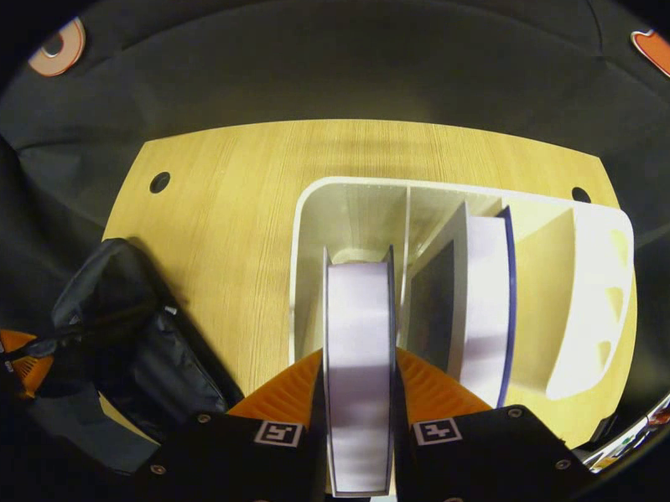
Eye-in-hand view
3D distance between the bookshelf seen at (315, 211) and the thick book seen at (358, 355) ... 15 centimetres
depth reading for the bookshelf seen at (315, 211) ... 23 centimetres
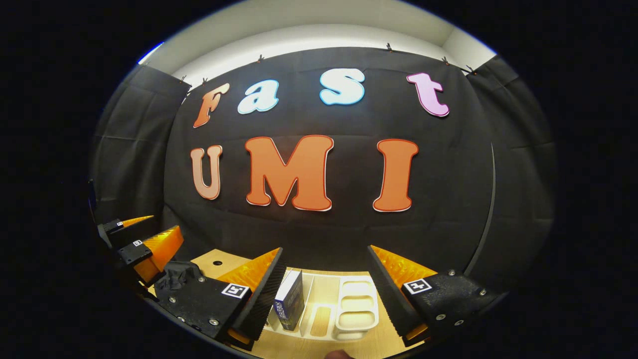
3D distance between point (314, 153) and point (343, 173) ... 14 centimetres
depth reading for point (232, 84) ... 65 centimetres
